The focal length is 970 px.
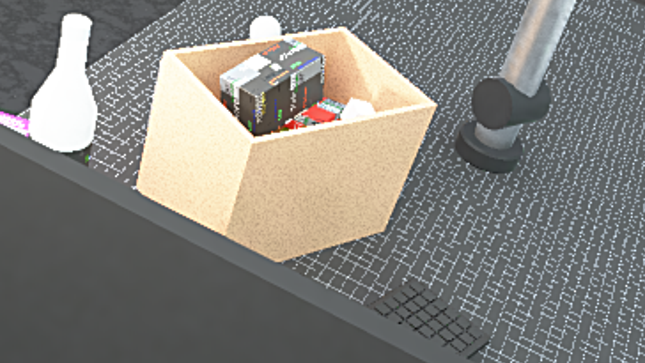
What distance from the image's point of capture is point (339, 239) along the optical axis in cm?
134.5

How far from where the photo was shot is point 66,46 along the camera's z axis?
104.5cm

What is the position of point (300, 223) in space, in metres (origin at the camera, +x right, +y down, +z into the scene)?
(-0.030, 0.055, 1.260)

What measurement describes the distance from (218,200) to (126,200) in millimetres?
543

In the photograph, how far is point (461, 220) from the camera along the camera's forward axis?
1.481 metres

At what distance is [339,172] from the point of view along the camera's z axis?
4.070 feet

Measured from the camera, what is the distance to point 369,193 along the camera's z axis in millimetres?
1317

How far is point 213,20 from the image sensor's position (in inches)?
69.67

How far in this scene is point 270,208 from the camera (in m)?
1.196

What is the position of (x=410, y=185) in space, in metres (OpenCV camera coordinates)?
(0.134, 0.006, 1.519)

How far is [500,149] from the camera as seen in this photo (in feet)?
5.278

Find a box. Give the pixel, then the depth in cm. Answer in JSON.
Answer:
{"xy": [273, 85], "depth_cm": 119.9}
